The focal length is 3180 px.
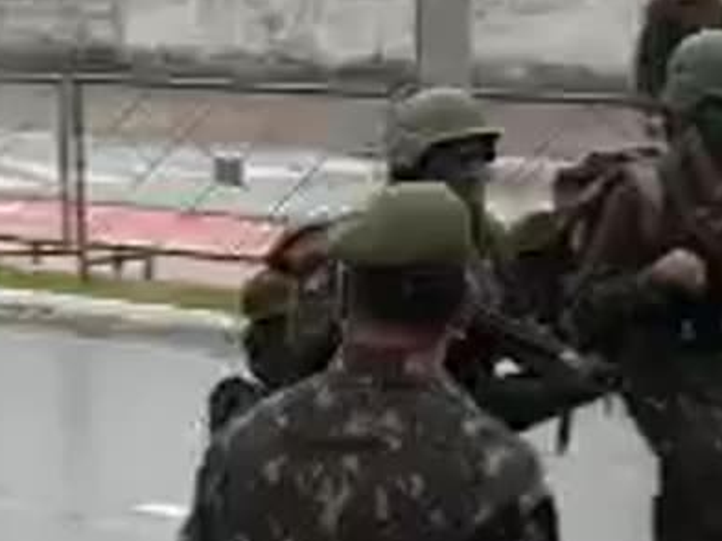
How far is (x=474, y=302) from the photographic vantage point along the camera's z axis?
6119 millimetres

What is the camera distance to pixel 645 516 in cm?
1058

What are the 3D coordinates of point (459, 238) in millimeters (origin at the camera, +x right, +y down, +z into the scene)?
(122, -40, 3950)

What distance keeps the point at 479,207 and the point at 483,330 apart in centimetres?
50

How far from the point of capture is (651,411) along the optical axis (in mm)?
7264

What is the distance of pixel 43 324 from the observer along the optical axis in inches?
624

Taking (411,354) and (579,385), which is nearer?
(411,354)

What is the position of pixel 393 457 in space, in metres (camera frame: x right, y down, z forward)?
(0.04, 0.22, 3.80)

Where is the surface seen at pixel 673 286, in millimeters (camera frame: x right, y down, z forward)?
(691, 34, 7062)

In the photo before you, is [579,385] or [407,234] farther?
[579,385]

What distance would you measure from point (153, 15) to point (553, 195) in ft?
87.4

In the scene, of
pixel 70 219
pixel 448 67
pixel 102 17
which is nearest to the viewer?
pixel 448 67

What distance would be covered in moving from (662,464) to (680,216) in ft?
1.95

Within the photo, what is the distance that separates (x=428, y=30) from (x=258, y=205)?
24.1ft

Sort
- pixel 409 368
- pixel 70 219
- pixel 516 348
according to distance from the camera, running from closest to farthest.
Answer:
pixel 409 368
pixel 516 348
pixel 70 219

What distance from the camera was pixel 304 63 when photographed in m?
33.2

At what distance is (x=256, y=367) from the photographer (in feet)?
22.1

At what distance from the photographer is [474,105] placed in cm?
696

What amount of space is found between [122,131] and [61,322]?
8.87ft

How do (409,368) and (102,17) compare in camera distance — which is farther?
(102,17)

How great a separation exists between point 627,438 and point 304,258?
6.04 meters

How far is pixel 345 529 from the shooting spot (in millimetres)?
3777

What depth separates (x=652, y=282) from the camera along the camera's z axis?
7065mm
